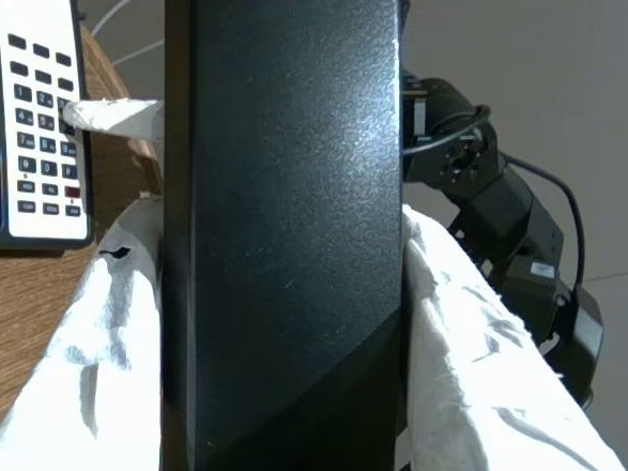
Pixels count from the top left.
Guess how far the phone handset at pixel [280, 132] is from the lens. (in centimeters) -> The phone handset at pixel [280, 132] sits about 9.6 centimeters away.
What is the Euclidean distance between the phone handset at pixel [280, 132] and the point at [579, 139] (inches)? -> I get 35.5 inches.
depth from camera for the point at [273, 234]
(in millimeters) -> Close to 96 millimeters.
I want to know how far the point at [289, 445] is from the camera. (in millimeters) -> The depth is 95 millimeters.
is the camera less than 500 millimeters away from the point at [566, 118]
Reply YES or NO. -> NO
